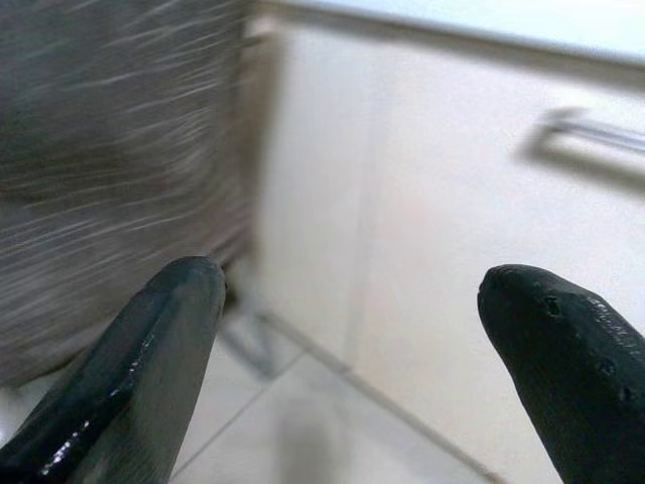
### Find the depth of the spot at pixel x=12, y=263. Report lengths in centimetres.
35.4 centimetres.

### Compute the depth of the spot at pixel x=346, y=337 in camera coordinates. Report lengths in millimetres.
760 millimetres.

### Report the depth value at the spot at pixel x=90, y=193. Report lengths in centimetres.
34.3 centimetres.

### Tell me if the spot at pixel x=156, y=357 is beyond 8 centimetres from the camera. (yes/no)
No.

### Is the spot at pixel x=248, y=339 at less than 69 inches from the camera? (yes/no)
Yes.

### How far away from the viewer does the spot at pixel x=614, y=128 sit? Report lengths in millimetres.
315 millimetres.

